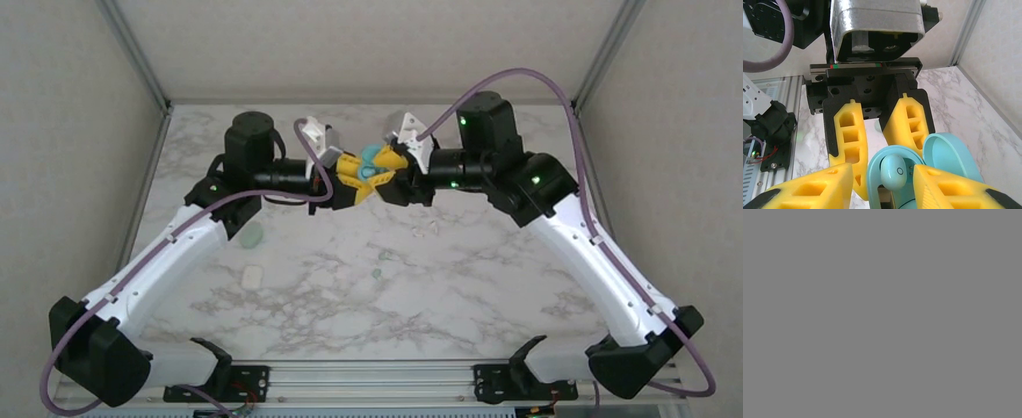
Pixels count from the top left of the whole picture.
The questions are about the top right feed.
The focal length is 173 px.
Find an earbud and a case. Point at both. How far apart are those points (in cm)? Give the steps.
Earbud: at (895, 170), depth ≈ 10.0 cm
Case: at (874, 172), depth ≈ 10.7 cm
Offset across the image ≈ 1.3 cm
Depth offset = 10.7 - 10.0 = 0.7 cm
Distance = √(offset across the image² + depth offset²) = √(1.3² + 0.7²) = 1.5 cm
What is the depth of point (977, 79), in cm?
75.8
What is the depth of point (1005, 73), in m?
0.616
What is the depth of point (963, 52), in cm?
81.8
